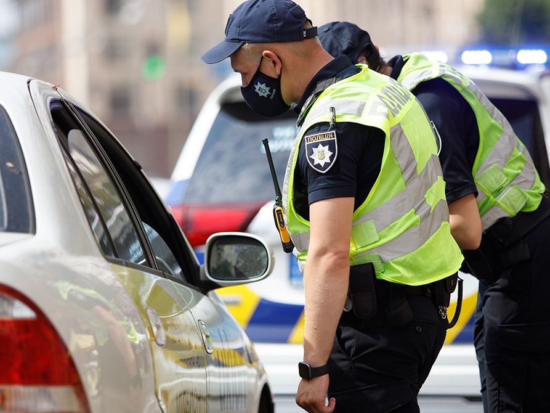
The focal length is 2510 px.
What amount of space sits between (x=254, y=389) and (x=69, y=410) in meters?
3.17

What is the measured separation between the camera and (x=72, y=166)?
5.34m

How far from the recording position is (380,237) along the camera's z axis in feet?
21.2

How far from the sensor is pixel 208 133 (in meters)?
10.8

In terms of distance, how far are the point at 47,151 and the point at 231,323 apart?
2.46 metres

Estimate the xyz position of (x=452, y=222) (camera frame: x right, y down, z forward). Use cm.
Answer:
(53, 5, 755)

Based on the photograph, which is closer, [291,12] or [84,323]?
[84,323]

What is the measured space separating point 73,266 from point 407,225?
77.9 inches

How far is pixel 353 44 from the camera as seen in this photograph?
8064 millimetres

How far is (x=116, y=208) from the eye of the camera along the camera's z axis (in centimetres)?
605

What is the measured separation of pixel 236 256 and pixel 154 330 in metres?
2.09

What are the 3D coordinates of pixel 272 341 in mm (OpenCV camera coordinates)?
(-10, 532, 9890)

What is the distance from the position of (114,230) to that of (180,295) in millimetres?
664

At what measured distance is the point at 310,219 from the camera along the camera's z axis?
20.6 ft

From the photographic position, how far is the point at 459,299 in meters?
7.24

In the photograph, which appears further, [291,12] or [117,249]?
[291,12]

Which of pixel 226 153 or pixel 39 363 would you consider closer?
pixel 39 363

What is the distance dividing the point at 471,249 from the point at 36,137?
324 cm

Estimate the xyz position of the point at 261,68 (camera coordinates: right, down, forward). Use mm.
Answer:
(-37, -371, 6774)

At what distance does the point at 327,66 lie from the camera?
6692 mm

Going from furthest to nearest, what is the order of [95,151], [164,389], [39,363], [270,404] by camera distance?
[270,404] → [95,151] → [164,389] → [39,363]

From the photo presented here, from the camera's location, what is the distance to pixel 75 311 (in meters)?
4.41

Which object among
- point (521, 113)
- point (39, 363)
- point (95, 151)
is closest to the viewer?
point (39, 363)
